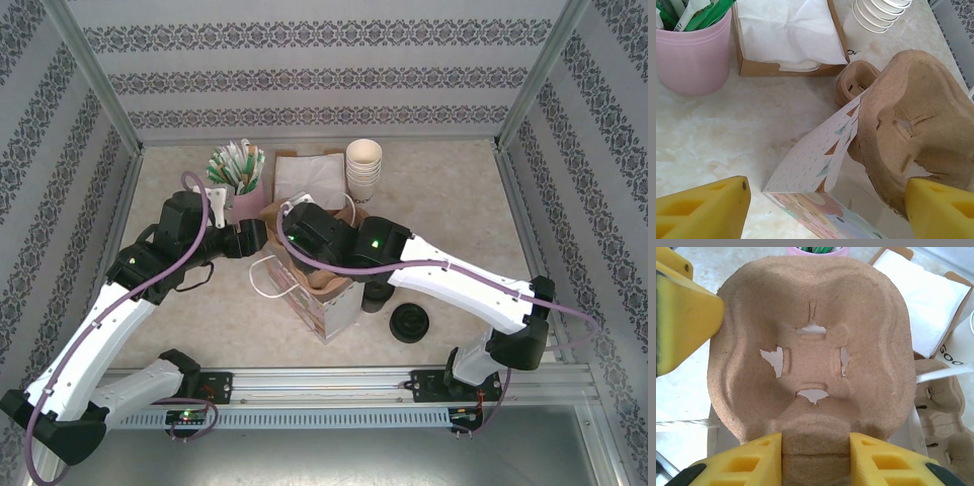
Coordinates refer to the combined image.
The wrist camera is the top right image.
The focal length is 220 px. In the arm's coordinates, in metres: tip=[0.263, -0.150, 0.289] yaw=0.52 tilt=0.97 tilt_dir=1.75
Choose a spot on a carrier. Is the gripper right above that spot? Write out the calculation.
Carrier: at (928, 124)
Spot straight below the gripper: (747, 201)
Gap right in the picture ≈ 0.089 m
Gap up in the picture ≈ 0.049 m
Picture right, in the arm's axes = (cos(yaw), sin(yaw)) = (cos(0.52), sin(0.52)) = (0.868, 0.497)
Picture up, in the arm's axes = (-sin(yaw), cos(yaw)) = (-0.497, 0.868)
Move = gap right × picture right + gap up × picture up = 0.089 × (0.868, 0.497) + 0.049 × (-0.497, 0.868) = (0.053, 0.087) m
Goal = tip + move = (0.263, -0.150) + (0.053, 0.087) = (0.316, -0.063) m
Length of the move = √(0.053² + 0.087²) = 0.102 m
Lined up (within 0.02 m)? 0.102 ≥ 0.02, so no
